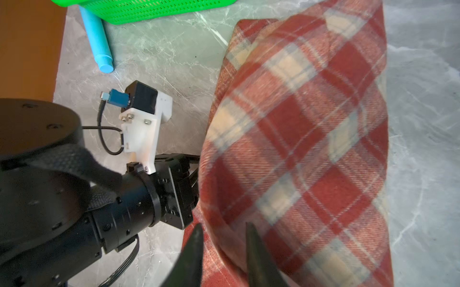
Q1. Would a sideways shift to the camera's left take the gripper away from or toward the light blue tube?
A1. toward

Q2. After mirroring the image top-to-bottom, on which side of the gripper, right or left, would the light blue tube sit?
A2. left

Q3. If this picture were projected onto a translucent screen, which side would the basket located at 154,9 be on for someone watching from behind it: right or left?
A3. right

